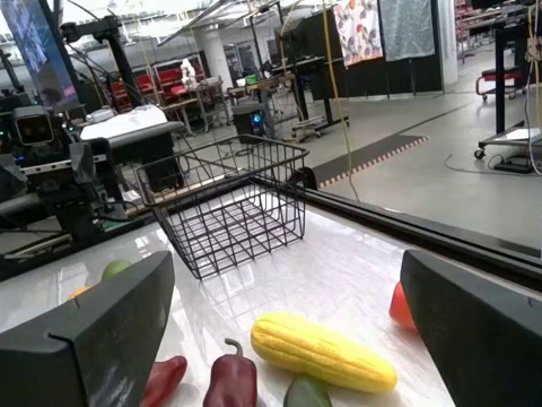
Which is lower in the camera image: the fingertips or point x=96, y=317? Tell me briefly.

Point x=96, y=317 is lower in the camera image.

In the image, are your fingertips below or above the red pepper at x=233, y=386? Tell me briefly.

In the image, the fingertips are above the red pepper at x=233, y=386.

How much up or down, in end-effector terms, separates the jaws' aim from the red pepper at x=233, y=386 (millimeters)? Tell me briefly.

Target offset 150 mm down.

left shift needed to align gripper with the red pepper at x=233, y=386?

Yes

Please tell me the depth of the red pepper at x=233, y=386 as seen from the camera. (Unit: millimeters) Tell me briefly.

Looks like 255 mm.

